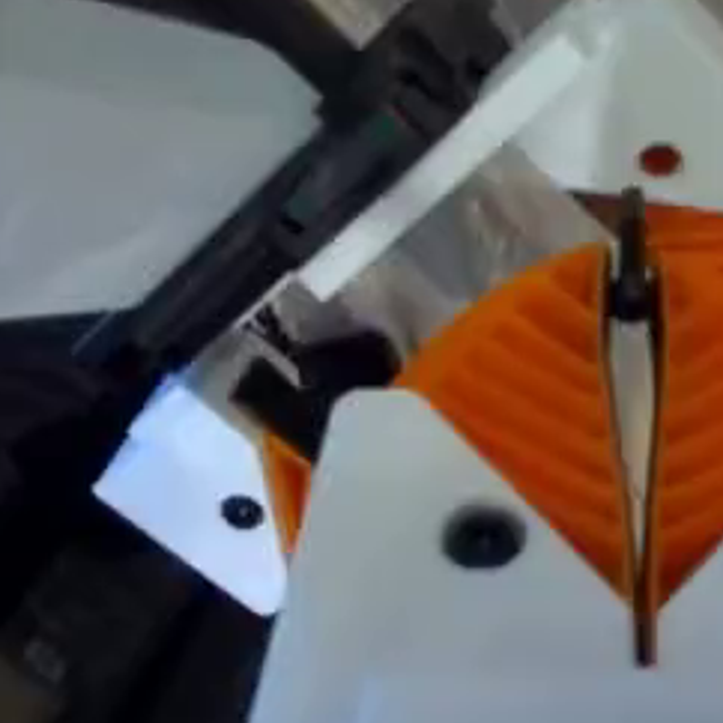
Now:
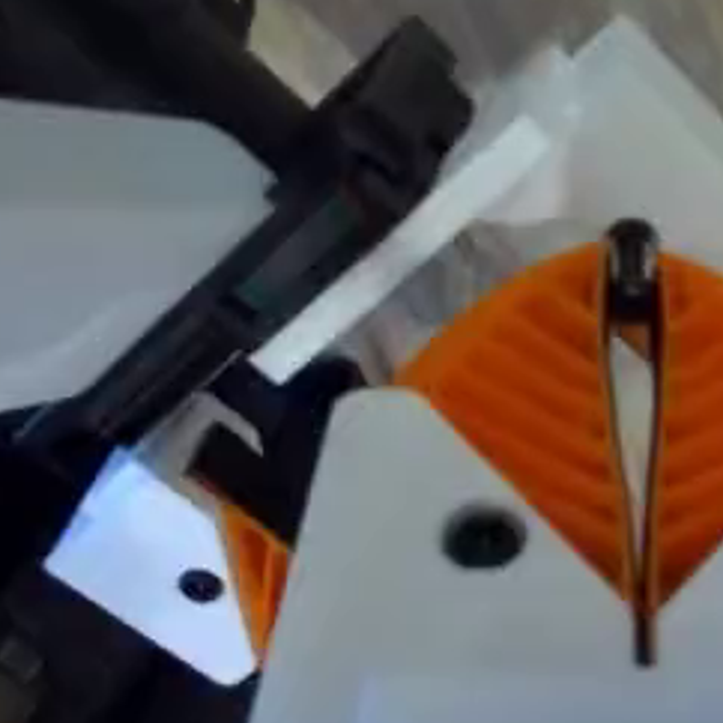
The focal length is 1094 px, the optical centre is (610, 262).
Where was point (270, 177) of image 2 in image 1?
[316, 95]
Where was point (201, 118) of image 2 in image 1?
[252, 37]
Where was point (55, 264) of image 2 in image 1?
[120, 151]
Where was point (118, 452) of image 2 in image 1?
[166, 378]
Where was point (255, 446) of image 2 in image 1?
[294, 382]
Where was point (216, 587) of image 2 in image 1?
[257, 514]
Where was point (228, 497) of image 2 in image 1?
[269, 427]
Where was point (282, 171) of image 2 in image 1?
[327, 91]
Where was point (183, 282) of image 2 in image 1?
[235, 189]
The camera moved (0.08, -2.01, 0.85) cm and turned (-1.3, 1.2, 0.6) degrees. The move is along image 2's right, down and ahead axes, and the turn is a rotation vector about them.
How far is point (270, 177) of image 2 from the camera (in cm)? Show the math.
Same point in image 1: (316, 95)
Lens distortion: small
Without the rotation = (316, 95) rotated by (1.3, -1.2, -0.6) degrees = (288, 72)
Disparity in y = 72 - 177 = -105 px
Pixels from centre = 72 - 262 = -190 px
Depth = (focal length * move down - pixels from centre * move ahead) / disparity = (1094 * (-2.01) - (-190) * 0.85) / (-105) = (-2198.94 - (-161.5)) / (-105) = -2037.44 / (-105) = 19.4 cm
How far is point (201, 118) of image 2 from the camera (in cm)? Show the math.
Same point in image 1: (252, 37)
Lens distortion: small
Without the rotation = (252, 37) rotated by (1.3, -1.2, -0.6) degrees = (222, 13)
Disparity in y = 13 - 118 = -105 px
Pixels from centre = 13 - 262 = -249 px
Depth = (focal length * move down - pixels from centre * move ahead) / disparity = (1094 * (-2.01) - (-249) * 0.85) / (-105) = (-2198.94 - (-211.65)) / (-105) = -1987.29 / (-105) = 18.9 cm
